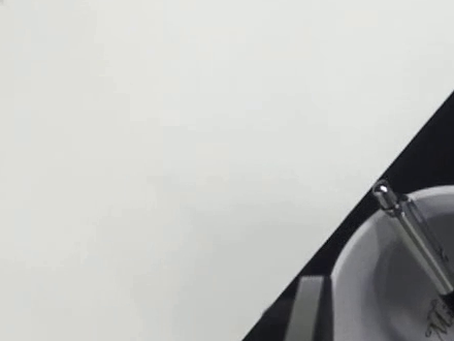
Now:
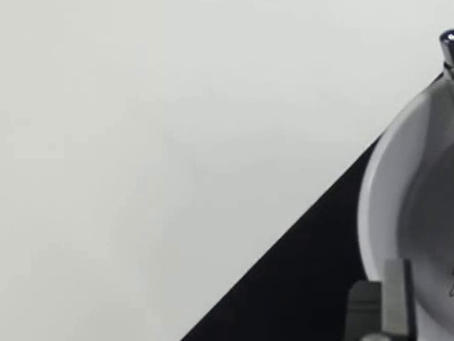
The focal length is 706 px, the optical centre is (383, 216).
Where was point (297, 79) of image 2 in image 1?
[289, 152]
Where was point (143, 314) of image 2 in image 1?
out of view
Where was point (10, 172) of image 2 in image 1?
[59, 243]
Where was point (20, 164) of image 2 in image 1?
[66, 236]
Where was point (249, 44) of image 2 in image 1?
[246, 123]
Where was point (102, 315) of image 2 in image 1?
out of view
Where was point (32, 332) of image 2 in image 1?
out of view
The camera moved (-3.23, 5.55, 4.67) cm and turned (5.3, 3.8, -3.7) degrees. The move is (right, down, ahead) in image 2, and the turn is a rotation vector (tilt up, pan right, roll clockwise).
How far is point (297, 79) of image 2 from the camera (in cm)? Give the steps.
In image 1: (289, 152)
Lens distortion: small
Without the rotation = (289, 152) rotated by (-5.3, -3.8, 3.7) degrees = (244, 210)
Disparity in y = 210 - 79 = 131 px
Pixels from centre = 210 - 216 = -6 px
Depth = (focal length · move down - pixels from centre · move ahead) / disparity = (706 · 5.55 - (-6) · 4.67) / 131 = (3918.3 - (-28.02)) / 131 = 3946.32 / 131 = 30.1 cm
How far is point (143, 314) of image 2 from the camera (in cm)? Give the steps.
In image 1: out of view, so can't triangulate
Depth by eye ≈ 29.5 cm
